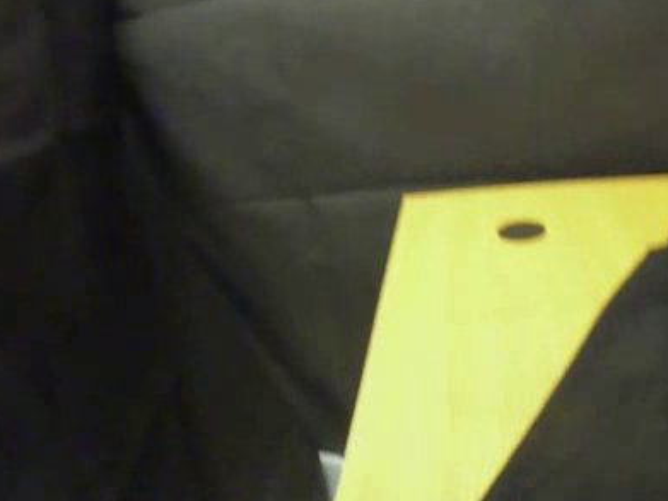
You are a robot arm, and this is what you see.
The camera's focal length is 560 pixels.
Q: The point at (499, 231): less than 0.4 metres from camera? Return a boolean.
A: False
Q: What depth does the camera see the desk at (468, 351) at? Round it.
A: I'd estimate 0.37 metres.
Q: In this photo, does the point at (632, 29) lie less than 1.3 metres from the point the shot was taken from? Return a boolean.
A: True
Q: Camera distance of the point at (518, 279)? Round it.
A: It's 0.45 metres away.
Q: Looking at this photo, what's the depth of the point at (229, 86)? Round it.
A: It's roughly 0.76 metres from the lens.
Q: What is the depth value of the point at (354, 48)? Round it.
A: That's 0.69 metres.
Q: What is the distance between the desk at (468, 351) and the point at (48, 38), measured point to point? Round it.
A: It's about 0.58 metres.
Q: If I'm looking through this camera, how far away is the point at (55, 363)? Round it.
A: Roughly 0.48 metres from the viewpoint.
